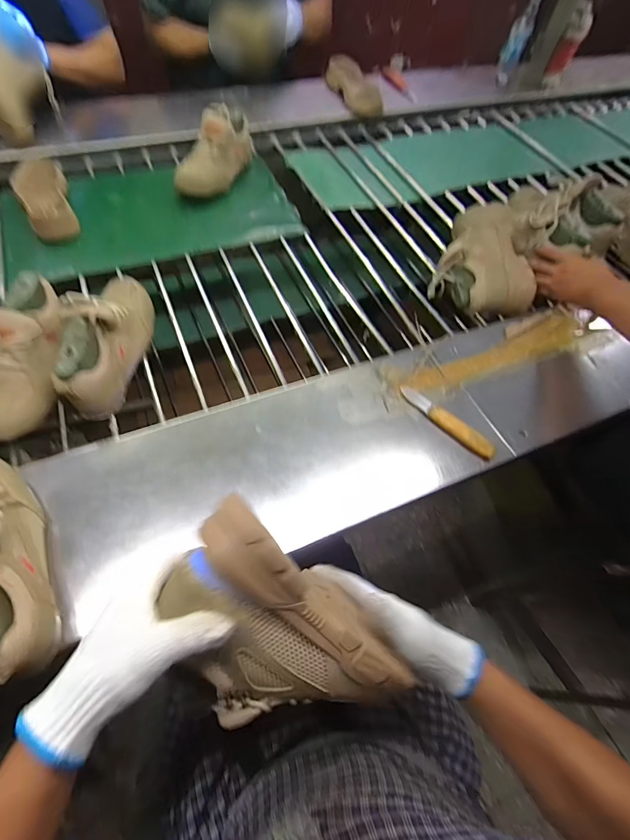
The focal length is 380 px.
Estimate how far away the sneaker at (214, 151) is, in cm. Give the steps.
Edge pixels: (239, 109), (197, 199)
Actual size across the line of sight: about 23.2 cm
Size in the image = sqrt((239 - 197)^2 + (199 - 109)^2) = 99 px
Distance = focal length * actual size / size in the image = 380 * 23.2 / 99 = 89.1 cm
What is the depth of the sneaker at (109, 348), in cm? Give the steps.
Edge pixels: (114, 277), (102, 420)
Actual size across the line of sight: about 22.3 cm
Size in the image = sqrt((114 - 102)^2 + (420 - 277)^2) = 144 px
Distance = focal length * actual size / size in the image = 380 * 22.3 / 144 = 58.8 cm
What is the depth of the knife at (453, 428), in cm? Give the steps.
Edge pixels: (401, 386), (494, 457)
Actual size across the line of sight: about 17.9 cm
Size in the image = sqrt((494 - 401)^2 + (457 - 386)^2) = 117 px
Distance = focal length * actual size / size in the image = 380 * 17.9 / 117 = 58.1 cm
